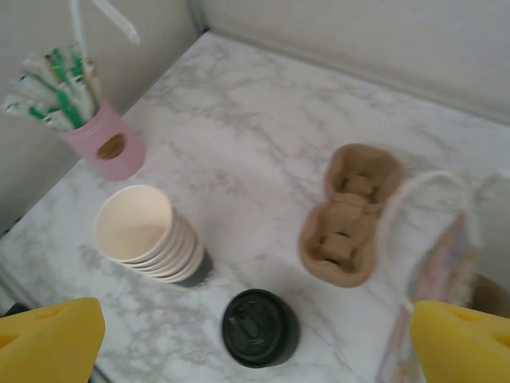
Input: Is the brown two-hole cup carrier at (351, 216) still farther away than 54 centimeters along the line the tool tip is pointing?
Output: nope
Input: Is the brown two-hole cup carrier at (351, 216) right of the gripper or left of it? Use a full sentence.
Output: Relative to my fingers, the brown two-hole cup carrier at (351, 216) is on my right.
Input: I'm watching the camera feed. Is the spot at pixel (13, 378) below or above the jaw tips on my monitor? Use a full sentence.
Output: In the image, the spot at pixel (13, 378) is below the jaw tips.
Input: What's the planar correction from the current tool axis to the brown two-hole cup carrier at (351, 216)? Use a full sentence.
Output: Aligning the claw with the brown two-hole cup carrier at (351, 216) in the gripper's frame takes 13.1 centimeters to the right and 14.1 centimeters down.
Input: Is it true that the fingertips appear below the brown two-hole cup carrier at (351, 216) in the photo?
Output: Yep.
